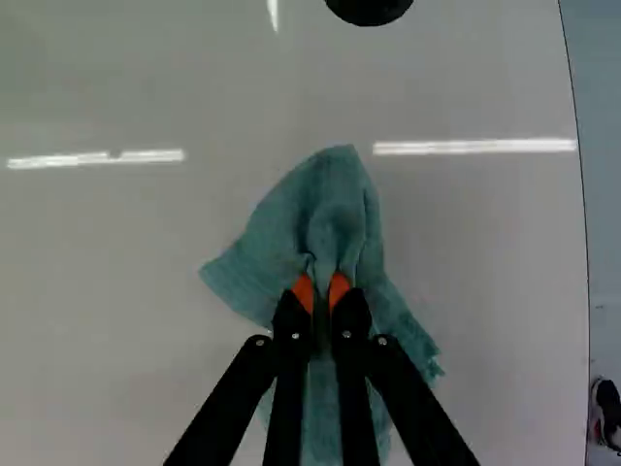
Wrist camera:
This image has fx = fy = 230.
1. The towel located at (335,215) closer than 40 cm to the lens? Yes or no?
Yes.
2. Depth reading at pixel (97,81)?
Approximately 20.7 cm.
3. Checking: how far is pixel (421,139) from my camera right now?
Approximately 21.0 cm.
